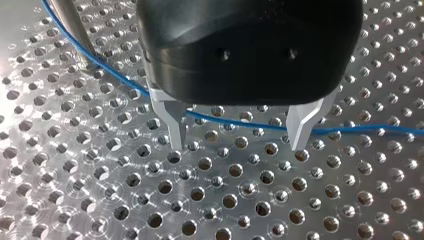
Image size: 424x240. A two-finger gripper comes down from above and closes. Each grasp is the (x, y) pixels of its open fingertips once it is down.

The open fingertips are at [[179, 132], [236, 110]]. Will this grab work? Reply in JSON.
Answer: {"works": false, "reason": "slips"}

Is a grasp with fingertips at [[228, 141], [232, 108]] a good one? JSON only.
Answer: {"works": true}

